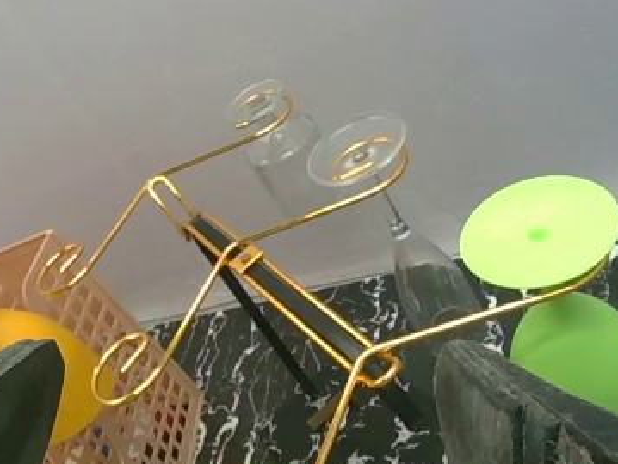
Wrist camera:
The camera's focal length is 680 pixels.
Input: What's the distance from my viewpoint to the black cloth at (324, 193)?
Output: I don't see a black cloth.
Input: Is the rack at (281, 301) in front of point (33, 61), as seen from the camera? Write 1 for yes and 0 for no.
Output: 1
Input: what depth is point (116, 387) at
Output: The camera is 0.42 m from point (116, 387).
